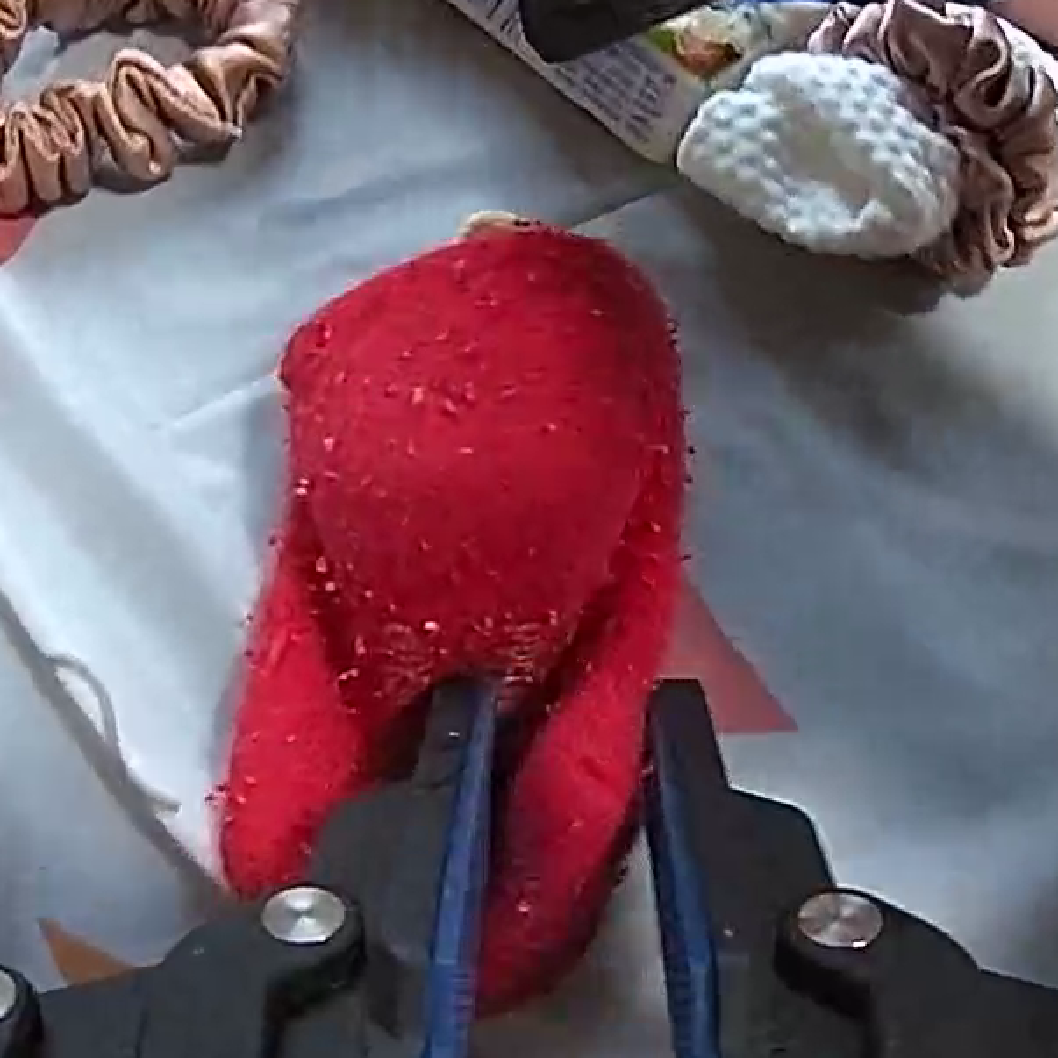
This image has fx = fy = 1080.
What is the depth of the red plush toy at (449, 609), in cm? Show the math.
Actual size ≈ 4.9 cm
Edges: (267, 585), (667, 639)
Size in pixels = √((667 − 267)² + (639 − 585)²) = 404 px
Depth = focal length × actual size / size in pixels = 1080 × 4.9 / 404 = 13.1 cm
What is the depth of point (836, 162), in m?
0.17
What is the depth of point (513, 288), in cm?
13.7
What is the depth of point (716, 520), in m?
0.16
